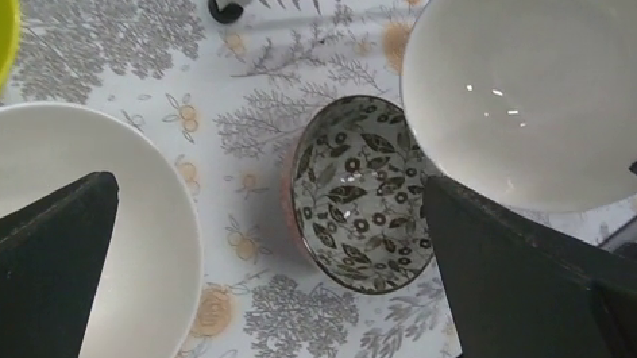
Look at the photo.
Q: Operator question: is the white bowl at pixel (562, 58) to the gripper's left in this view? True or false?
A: False
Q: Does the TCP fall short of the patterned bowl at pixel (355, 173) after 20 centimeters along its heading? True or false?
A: False
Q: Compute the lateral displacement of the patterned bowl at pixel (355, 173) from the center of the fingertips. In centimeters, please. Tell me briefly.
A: Roughly 5.6 centimeters right for the patterned bowl at pixel (355, 173).
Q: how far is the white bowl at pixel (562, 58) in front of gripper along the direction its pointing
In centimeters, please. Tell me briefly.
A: 9.6 centimeters more.
